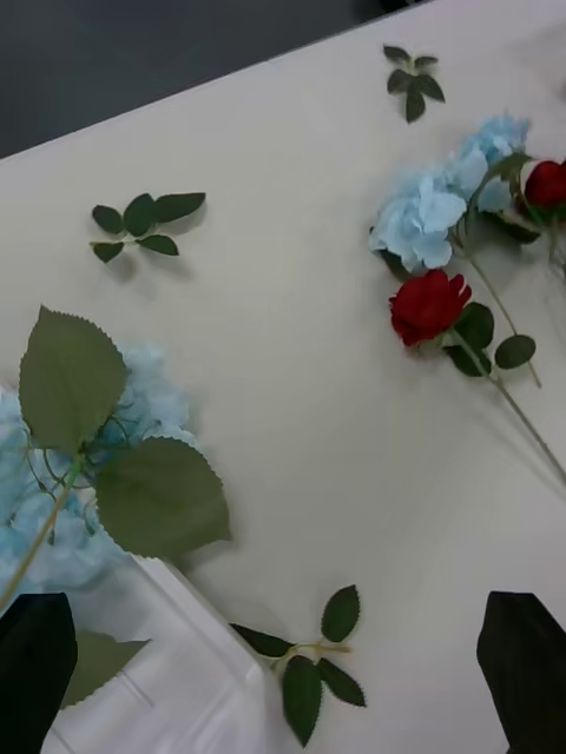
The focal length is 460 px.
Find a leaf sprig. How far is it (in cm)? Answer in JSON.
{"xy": [418, 79], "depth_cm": 68.7}
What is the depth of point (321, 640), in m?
0.37
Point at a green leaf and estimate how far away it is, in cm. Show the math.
Pixel: (153, 496)
Endpoints: (101, 517), (218, 479)
Size in the image = √((218 − 101)² + (517 − 479)²) = 123 px
Real size ≈ 9.0 cm
Distance = focal length × real size ÷ size in the image = 460 × 9.0 ÷ 123 = 33.7 cm
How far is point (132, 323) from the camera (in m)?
0.44
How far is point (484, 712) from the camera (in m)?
0.39
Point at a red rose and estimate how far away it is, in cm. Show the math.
Pixel: (427, 308)
Endpoints: (394, 327), (464, 280)
Size in the image = √((464 − 394)² + (327 − 280)²) = 84 px
Real size ≈ 8.5 cm
Distance = focal length × real size ÷ size in the image = 460 × 8.5 ÷ 84 = 46.5 cm
